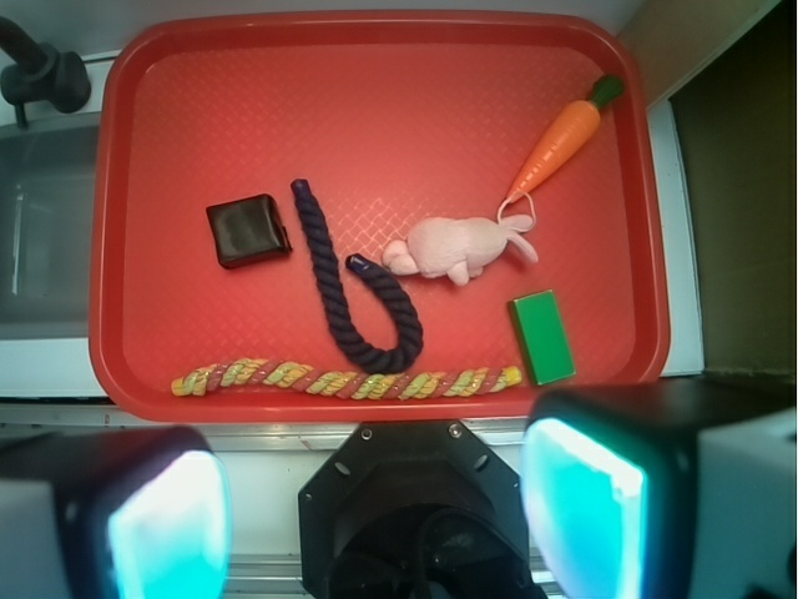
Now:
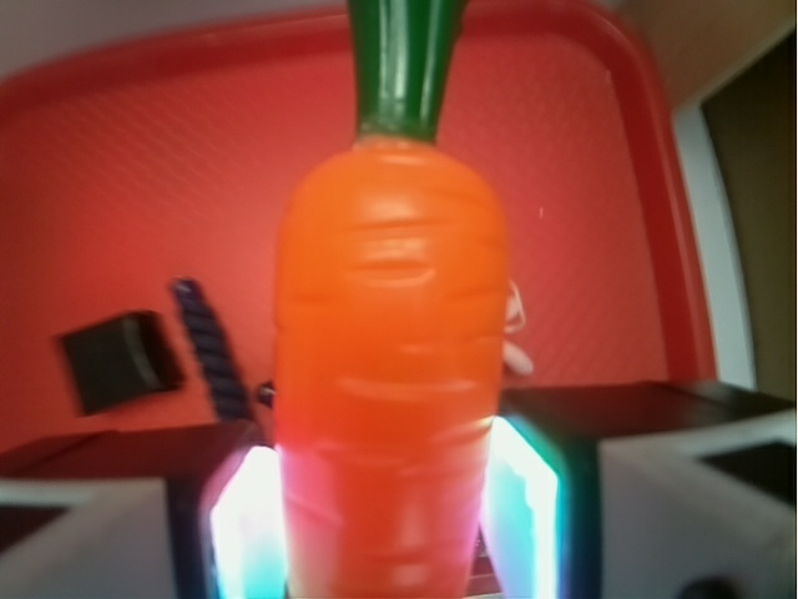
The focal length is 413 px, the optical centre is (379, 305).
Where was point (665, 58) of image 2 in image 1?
[645, 69]
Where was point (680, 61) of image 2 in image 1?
[654, 72]
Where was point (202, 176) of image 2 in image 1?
[319, 113]
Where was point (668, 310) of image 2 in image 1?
[633, 240]
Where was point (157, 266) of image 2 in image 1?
[281, 170]
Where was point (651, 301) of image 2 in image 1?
[621, 234]
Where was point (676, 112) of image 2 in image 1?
[650, 108]
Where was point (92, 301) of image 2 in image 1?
[231, 189]
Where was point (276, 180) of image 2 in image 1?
[370, 122]
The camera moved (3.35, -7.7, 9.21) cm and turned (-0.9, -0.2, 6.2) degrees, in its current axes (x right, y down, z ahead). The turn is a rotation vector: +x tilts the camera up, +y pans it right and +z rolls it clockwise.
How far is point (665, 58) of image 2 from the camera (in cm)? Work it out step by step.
Same point in image 1: (645, 69)
Lens distortion: too large to triangulate
Estimated depth ~ 20.0 cm
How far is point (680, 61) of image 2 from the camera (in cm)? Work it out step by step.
Same point in image 1: (654, 72)
Lens distortion: too large to triangulate
Estimated depth ~ 19.3 cm
